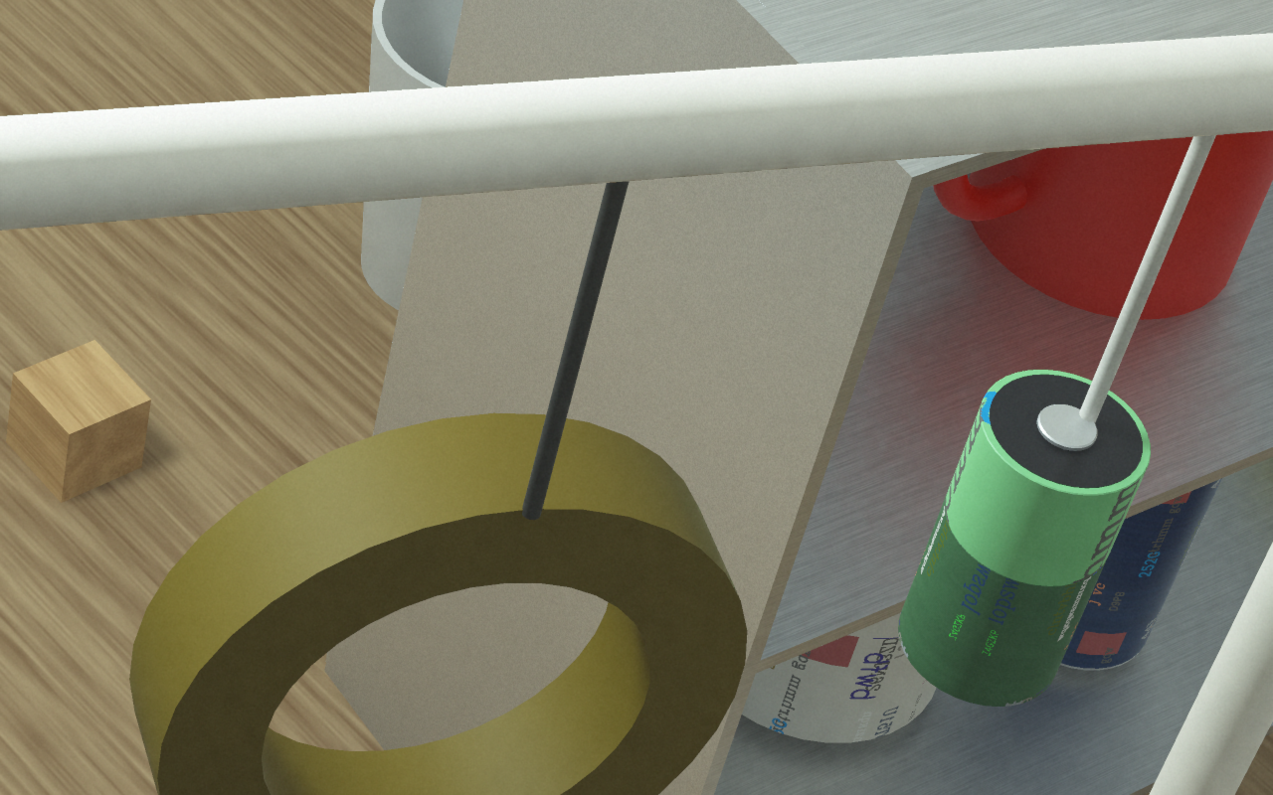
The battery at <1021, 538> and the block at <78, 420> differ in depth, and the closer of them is the battery.
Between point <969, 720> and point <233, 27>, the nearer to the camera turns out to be point <969, 720>.
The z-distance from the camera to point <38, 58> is 120.2 cm.
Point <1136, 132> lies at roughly 55.2 cm from the camera.
